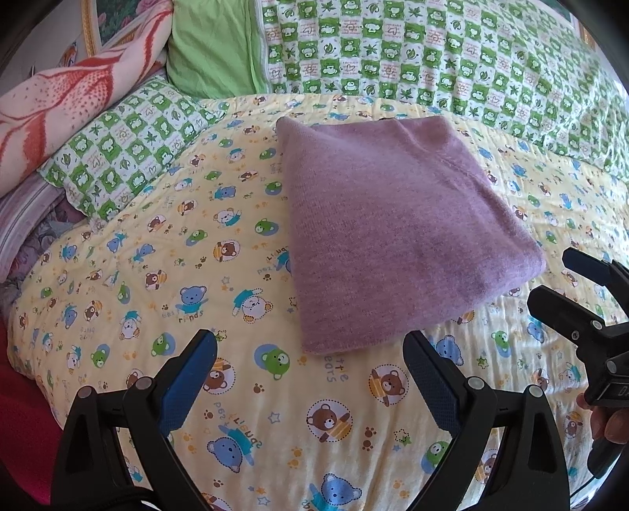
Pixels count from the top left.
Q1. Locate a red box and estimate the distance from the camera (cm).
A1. not visible

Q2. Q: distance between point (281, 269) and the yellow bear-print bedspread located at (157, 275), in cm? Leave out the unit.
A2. 14.7

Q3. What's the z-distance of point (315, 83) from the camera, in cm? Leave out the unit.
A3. 42.2

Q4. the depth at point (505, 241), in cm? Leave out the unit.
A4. 17.0

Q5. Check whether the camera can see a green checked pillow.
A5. yes

